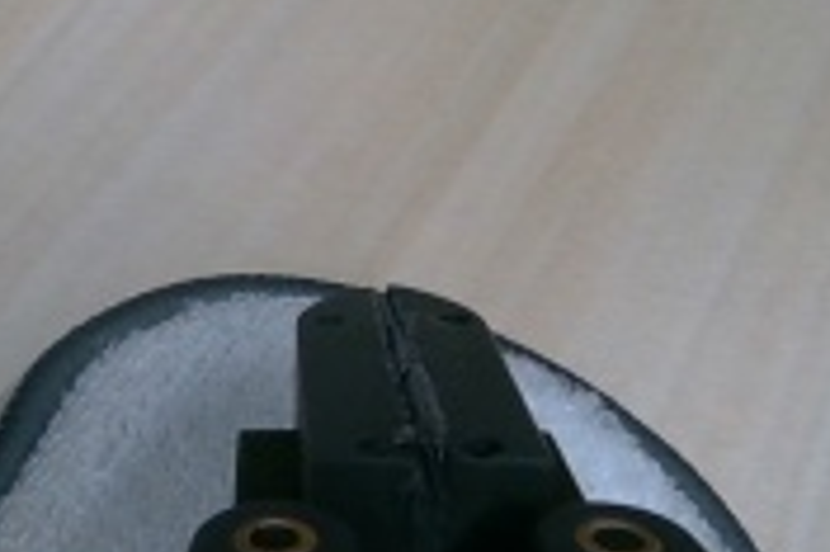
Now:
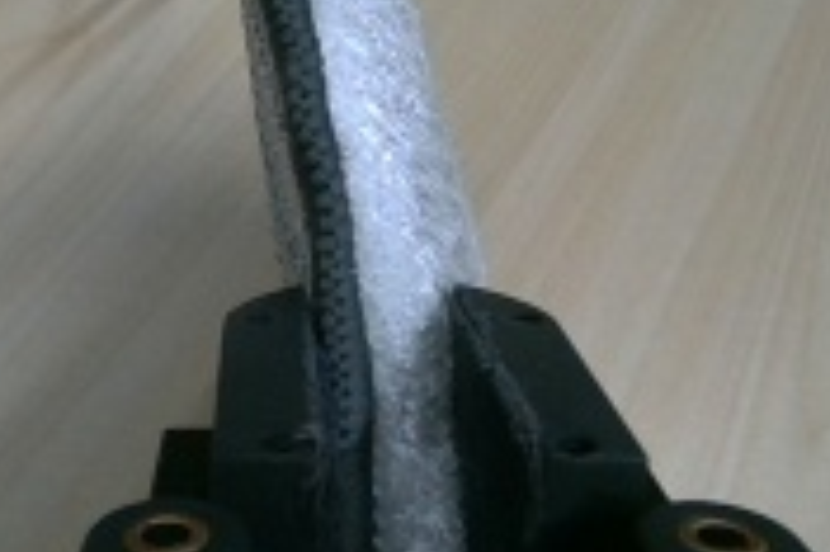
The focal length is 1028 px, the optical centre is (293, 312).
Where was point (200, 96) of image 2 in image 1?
out of view
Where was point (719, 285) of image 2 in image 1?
[764, 338]
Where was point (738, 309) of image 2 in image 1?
[793, 374]
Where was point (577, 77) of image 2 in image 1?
[559, 26]
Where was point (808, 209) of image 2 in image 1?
out of view
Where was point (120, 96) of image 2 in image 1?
out of view
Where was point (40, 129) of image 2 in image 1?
out of view
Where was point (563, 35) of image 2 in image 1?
out of view
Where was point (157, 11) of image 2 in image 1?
out of view
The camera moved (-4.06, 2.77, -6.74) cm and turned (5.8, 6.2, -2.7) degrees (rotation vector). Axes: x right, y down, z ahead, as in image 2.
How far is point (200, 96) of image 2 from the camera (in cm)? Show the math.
In image 1: out of view, so can't triangulate
Estimated depth ≈ 21.1 cm
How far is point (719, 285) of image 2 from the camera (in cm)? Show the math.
In image 1: (764, 338)
Lens distortion: small
With the camera's turn undone = (764, 338) rotated by (-5.8, -6.2, 2.7) degrees = (635, 458)
Parallax in y = 458 - 285 = 173 px
Pixels from centre = 458 - 312 = 146 px
Depth = (focal length × move down - pixels from centre × move ahead) / parallax = (1028 × 2.77 - 146 × (-6.74)) / 173 = (2847.56 - (-984.04)) / 173 = 3831.6 / 173 = 22.1 cm
